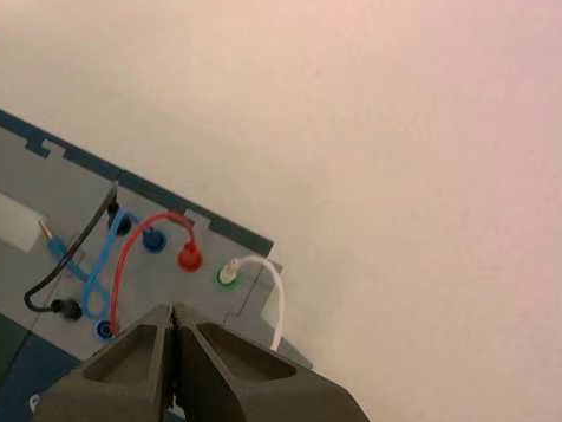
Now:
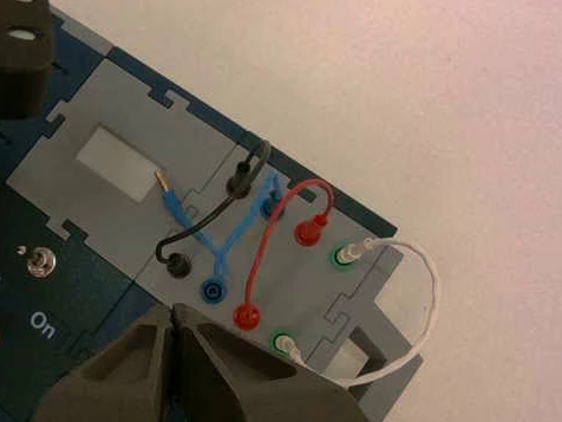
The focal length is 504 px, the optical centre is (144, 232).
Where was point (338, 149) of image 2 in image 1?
[228, 170]
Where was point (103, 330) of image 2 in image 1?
[5, 384]
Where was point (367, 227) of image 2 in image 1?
[246, 245]
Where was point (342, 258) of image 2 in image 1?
[223, 279]
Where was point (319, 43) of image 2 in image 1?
[198, 73]
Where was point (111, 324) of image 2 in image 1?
[13, 377]
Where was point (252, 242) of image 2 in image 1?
[139, 276]
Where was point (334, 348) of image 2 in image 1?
hidden
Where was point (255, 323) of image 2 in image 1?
hidden
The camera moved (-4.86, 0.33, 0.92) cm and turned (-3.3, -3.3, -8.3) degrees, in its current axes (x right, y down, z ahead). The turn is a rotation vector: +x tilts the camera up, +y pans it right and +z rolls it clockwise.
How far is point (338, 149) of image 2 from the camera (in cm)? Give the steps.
Same point in image 1: (228, 170)
Lens distortion: small
Corrected for the turn = (228, 170) rotated by (3.3, 3.3, 8.3) degrees = (269, 155)
Disparity in x = 269 − 338 = -69 px
Pixels from centre = 269 − 144 = 125 px
Depth = (focal length × move right − pixels from centre × move ahead) / disparity = (504 × (-4.86) − 125 × 0.92) / (-69) = (-2449.44 − 115) / (-69) = -2564.44 / (-69) = 37.2 cm
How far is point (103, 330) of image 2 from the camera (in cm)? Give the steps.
Same point in image 1: (5, 384)
Lens distortion: small
Corrected for the turn = (5, 384) rotated by (3.3, 3.3, 8.3) degrees = (20, 332)
Disparity in x = 20 − 103 = -83 px
Pixels from centre = 20 − 144 = -124 px
Depth = (focal length × move right − pixels from centre × move ahead) / disparity = (504 × (-4.86) − (-124) × 0.92) / (-83) = (-2449.44 − (-114.08)) / (-83) = -2335.36 / (-83) = 28.1 cm
